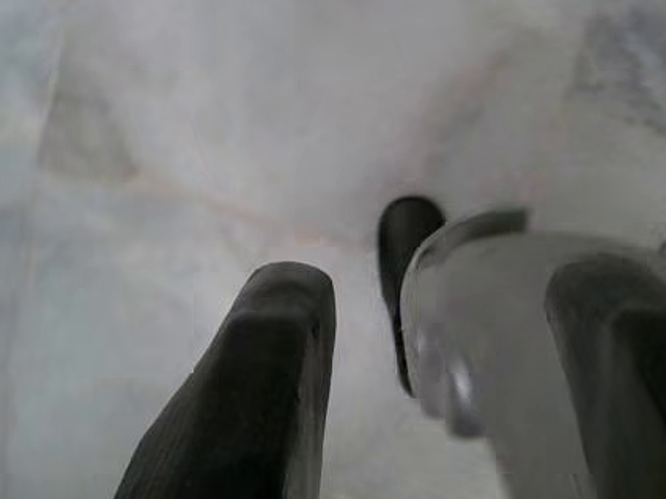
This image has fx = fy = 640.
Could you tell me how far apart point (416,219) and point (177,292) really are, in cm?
It's about 24.8 cm.

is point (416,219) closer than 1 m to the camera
Yes.

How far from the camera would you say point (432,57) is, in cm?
Around 57.5 cm.

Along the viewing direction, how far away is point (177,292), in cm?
Its depth is about 64.9 cm.

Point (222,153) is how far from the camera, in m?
That's 0.620 m.

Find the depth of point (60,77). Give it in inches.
About 25.0 in from the camera.

